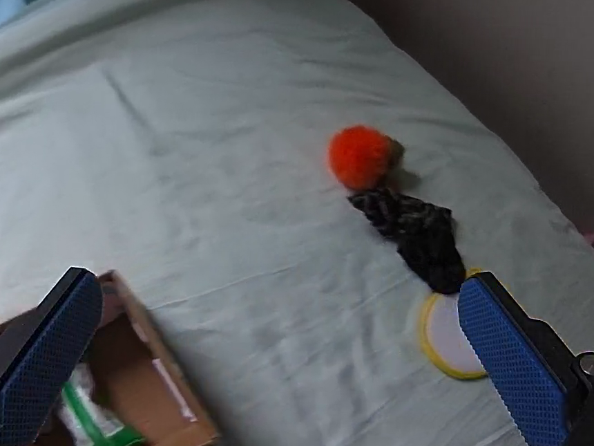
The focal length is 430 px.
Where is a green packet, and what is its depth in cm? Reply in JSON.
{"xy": [92, 428], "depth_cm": 31.6}
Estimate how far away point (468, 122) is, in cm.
63.1
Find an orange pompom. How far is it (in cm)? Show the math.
Pixel: (360, 155)
Edge pixels: (334, 134), (386, 178)
Size in the image = sqrt((386 - 334)^2 + (178 - 134)^2) = 68 px
Physical size ≈ 8.4 cm
Distance from the camera = focal length * physical size / size in the image = 430 * 8.4 / 68 = 53.1 cm
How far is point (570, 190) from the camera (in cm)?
62.3
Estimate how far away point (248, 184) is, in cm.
53.8
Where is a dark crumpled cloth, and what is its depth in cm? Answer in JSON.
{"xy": [414, 234], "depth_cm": 46.3}
